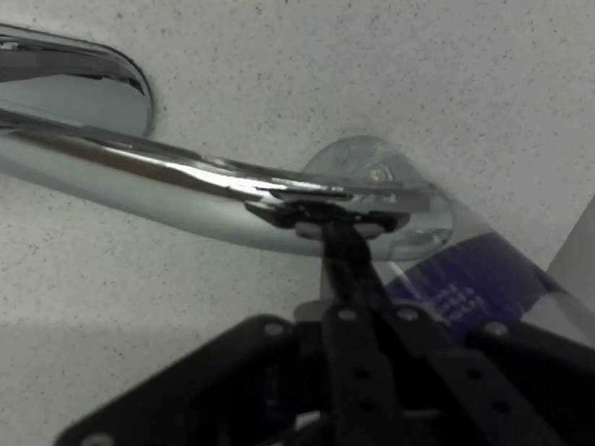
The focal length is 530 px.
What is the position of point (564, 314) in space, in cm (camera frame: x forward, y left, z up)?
(20.5, -9.7, -3.3)

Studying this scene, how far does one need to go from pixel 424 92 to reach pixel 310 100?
0.220 feet

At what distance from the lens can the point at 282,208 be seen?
0.16 metres

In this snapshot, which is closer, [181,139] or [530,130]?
[181,139]

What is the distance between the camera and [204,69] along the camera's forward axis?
25.8 cm

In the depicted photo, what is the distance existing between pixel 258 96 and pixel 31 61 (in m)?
0.11

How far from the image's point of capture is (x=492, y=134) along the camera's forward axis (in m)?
0.34

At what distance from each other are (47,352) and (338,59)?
225mm

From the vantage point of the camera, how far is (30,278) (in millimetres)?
286

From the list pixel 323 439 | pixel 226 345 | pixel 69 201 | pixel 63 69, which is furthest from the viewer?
pixel 69 201

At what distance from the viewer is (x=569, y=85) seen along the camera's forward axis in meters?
0.33

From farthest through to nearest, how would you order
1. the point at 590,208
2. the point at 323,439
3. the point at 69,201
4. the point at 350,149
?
the point at 590,208 > the point at 350,149 > the point at 69,201 > the point at 323,439

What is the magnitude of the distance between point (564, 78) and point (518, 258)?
15.4 centimetres

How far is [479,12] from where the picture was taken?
290mm

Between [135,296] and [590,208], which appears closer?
[135,296]

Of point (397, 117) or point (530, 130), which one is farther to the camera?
point (530, 130)

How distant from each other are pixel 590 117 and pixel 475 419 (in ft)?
1.05

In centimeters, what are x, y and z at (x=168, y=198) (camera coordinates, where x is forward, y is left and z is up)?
(15.8, 3.9, 0.7)

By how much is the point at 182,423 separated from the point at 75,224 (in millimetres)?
215

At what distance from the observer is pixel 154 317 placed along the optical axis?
0.33 meters

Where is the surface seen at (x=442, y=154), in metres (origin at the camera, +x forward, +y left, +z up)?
(0.331, -0.086, 0.042)

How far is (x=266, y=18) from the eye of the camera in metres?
0.26

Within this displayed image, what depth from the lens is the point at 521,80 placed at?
0.32m
